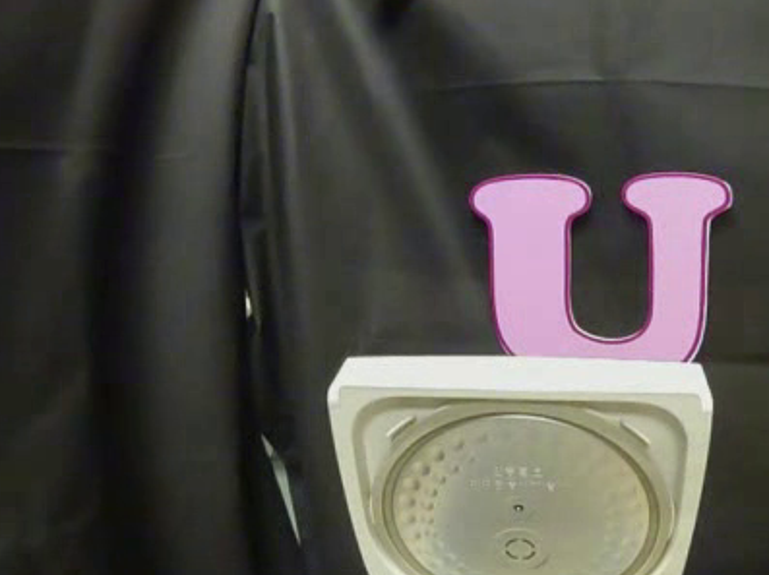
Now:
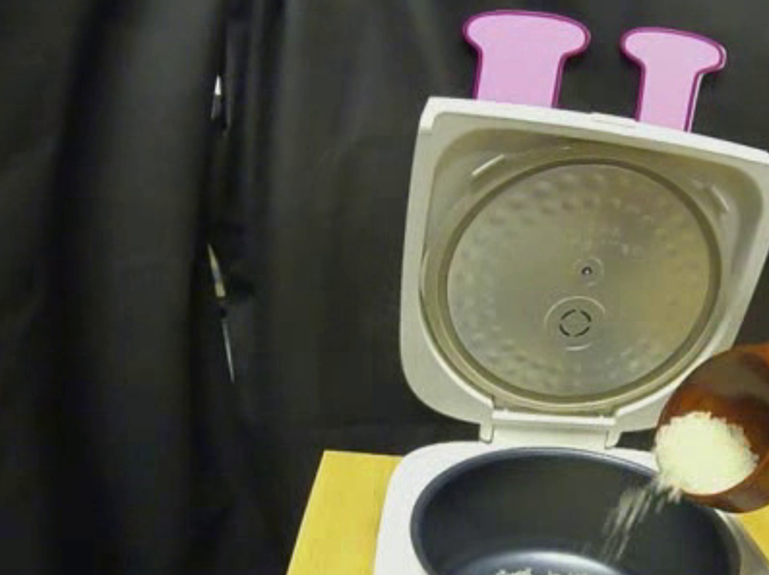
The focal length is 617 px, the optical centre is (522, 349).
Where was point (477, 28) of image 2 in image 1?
[482, 198]
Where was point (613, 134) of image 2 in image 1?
[512, 390]
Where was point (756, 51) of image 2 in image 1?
[766, 177]
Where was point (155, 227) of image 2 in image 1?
[202, 423]
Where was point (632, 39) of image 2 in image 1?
[633, 190]
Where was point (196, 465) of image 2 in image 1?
out of view
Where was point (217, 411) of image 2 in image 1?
[286, 571]
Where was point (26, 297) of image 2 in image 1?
[84, 500]
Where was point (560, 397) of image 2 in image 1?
out of view
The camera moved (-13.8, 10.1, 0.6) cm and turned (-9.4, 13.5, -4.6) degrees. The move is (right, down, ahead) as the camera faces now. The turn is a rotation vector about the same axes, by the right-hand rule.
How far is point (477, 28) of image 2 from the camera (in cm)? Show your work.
Same point in image 1: (482, 198)
Lens distortion: too large to triangulate
Depth by eye ~ 62.6 cm
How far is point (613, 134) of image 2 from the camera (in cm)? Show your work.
Same point in image 1: (512, 390)
Lens distortion: too large to triangulate
Depth by eye ~ 31.8 cm
